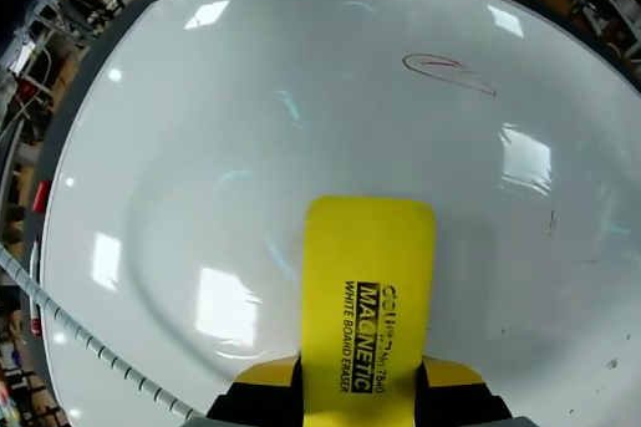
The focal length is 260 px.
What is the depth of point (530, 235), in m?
0.124
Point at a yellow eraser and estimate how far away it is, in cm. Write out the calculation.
Location: (367, 262)
Opposite edges: (301, 318), (426, 326)
Size in the image = sqrt((426 - 301)^2 + (326 - 318)^2) = 125 px
Real size: about 4.4 cm
Depth = focal length * real size / size in the image = 260 * 4.4 / 125 = 9.2 cm
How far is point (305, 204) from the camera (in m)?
0.124
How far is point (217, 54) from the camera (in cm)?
13.3
